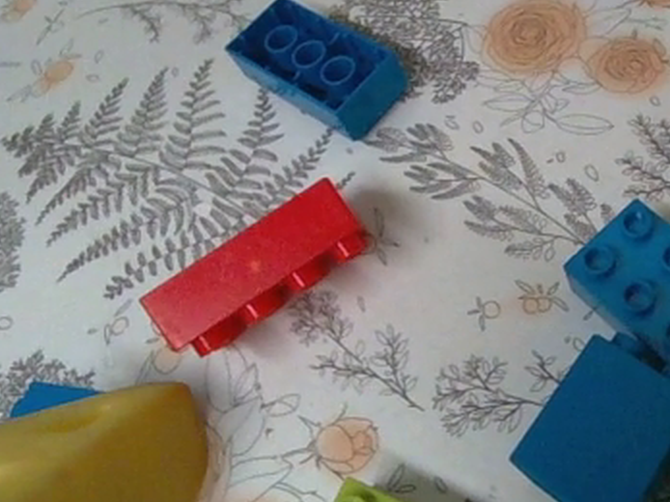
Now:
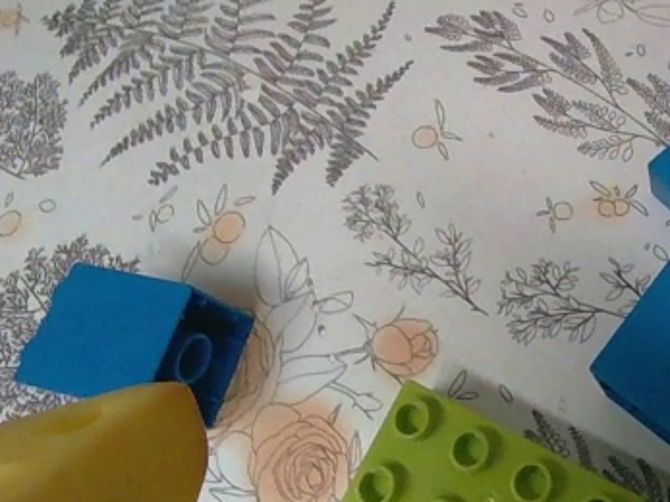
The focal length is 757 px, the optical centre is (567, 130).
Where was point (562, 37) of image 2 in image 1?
[490, 147]
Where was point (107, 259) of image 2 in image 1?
[62, 373]
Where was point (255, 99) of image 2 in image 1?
[207, 213]
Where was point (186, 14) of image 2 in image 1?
[141, 132]
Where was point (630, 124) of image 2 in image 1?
[551, 226]
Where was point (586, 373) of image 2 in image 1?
[508, 463]
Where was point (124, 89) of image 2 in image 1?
[81, 207]
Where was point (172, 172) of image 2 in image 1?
[127, 286]
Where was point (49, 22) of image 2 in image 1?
[8, 143]
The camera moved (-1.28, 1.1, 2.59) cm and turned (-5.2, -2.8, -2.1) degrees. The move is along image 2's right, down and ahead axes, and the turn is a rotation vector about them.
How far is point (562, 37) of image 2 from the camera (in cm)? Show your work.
In image 1: (490, 147)
Lens distortion: small
Corrected for the turn = (490, 147) rotated by (5.2, 2.8, 2.1) degrees = (528, 76)
Disparity in y = 76 − 37 = 39 px
Pixels from centre = 76 − 130 = -54 px
Depth = (focal length × move down − pixels from centre × move ahead) / disparity = (757 × 1.1 − (-54) × 2.59) / 39 = (832.7 − (-139.86)) / 39 = 972.56 / 39 = 24.9 cm
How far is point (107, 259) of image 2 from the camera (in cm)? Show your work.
In image 1: (62, 373)
Lens distortion: too large to triangulate
Depth ≈ 23.5 cm
